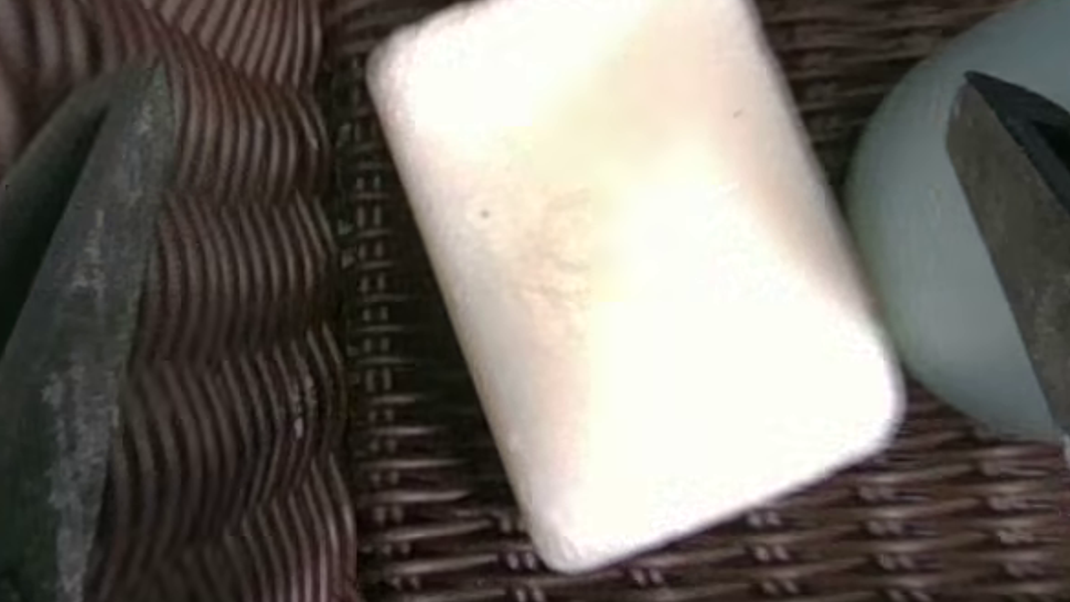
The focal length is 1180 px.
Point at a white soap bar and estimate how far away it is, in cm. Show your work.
Position in the image: (681, 357)
Opposite edges: (453, 316), (820, 175)
Span in pixels = sqrt((820 - 453)^2 + (316 - 175)^2) = 393 px
Actual span: about 6.1 cm
Distance from the camera = focal length * actual span / span in pixels = 1180 * 6.1 / 393 = 18.3 cm
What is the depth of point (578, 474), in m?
0.17
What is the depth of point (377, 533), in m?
0.20
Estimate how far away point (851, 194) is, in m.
0.21
